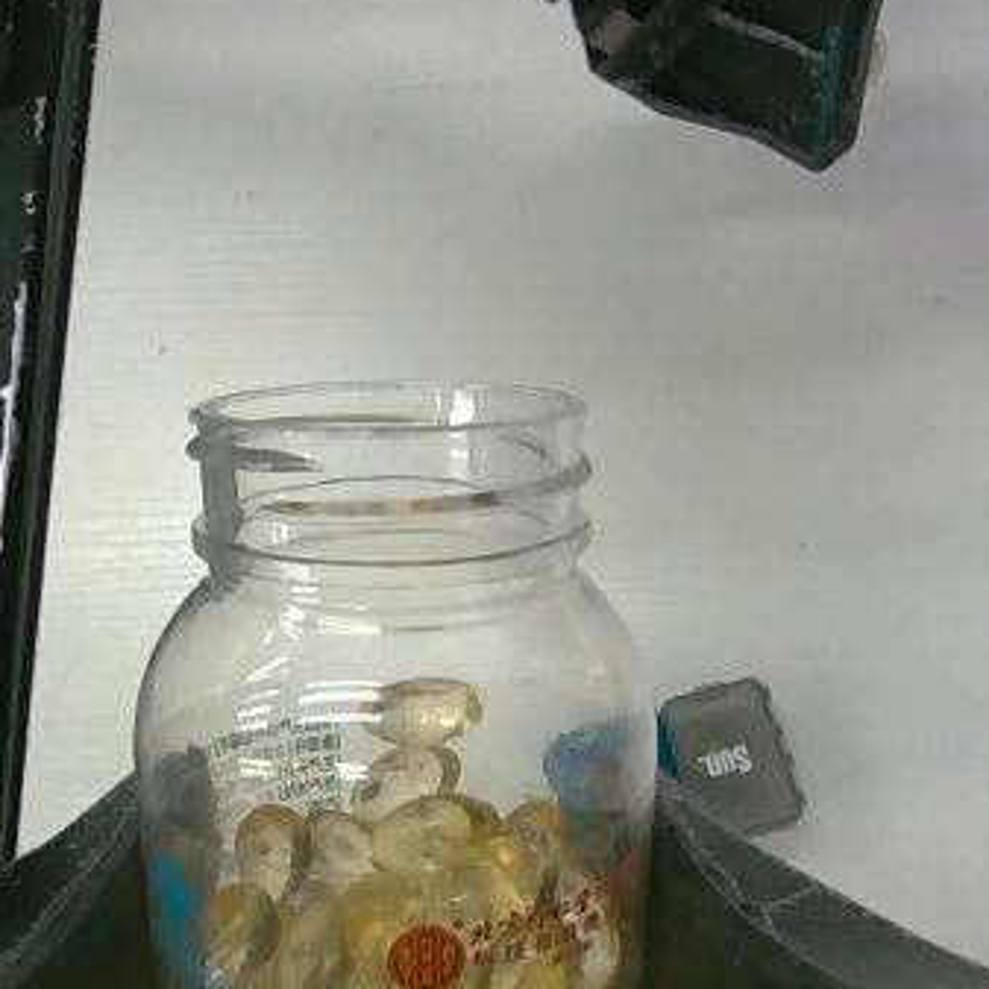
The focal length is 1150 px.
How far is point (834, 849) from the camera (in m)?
0.305
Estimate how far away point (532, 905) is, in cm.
9.5
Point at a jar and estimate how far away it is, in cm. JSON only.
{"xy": [397, 738], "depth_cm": 9.1}
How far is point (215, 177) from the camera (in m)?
0.373
